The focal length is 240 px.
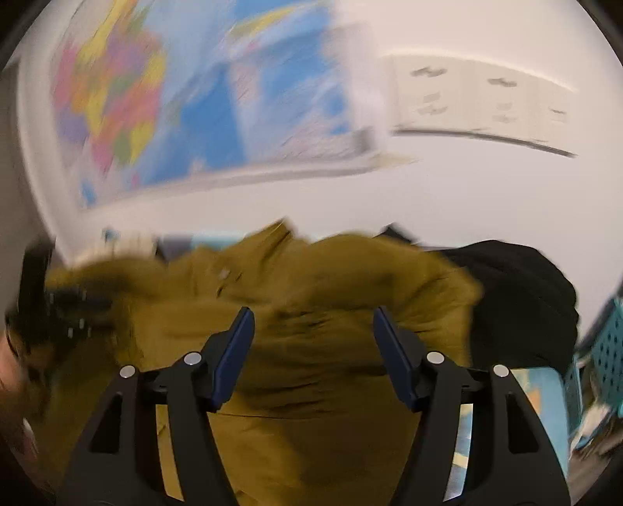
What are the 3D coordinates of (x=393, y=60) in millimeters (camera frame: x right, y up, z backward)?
(90, 213, -194)

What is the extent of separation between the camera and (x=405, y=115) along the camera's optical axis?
0.222 metres

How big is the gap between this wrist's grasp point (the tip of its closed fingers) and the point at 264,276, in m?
0.138

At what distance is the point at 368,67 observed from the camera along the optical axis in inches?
8.18

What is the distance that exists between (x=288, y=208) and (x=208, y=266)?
5.25 inches

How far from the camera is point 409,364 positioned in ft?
0.237

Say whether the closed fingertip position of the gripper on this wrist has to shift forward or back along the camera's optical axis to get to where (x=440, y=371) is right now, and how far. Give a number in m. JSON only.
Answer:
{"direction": "back", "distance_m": 0.065}

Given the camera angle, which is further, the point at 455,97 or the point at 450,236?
the point at 450,236

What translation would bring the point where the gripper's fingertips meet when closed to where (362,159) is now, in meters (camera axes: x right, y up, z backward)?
(0.058, 0.145, -0.134)

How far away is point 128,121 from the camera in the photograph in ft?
1.129

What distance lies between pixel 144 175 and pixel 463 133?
55.8cm

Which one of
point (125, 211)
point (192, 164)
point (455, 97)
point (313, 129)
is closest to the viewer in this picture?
point (455, 97)

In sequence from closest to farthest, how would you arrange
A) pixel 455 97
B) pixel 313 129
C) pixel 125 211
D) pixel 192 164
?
1. pixel 455 97
2. pixel 313 129
3. pixel 192 164
4. pixel 125 211

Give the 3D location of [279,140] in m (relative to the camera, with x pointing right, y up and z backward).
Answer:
(-0.043, 0.143, -0.285)

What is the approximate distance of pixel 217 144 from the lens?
1.029 ft

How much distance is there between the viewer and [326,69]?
8.76 inches

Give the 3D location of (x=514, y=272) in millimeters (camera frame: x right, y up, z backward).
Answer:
(178, -18, -155)

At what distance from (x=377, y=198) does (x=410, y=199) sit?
0.041m

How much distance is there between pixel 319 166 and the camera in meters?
0.284

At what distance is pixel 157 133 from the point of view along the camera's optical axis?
33.8cm

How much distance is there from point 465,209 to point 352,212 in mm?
144

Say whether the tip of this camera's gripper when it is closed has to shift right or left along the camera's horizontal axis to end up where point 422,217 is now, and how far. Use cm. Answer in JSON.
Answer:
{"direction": "right", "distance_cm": 13.3}

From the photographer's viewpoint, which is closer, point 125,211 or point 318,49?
point 318,49

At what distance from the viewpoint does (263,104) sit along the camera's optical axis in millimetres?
266

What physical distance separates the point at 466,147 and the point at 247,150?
0.923 feet

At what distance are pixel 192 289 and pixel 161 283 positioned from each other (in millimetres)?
50
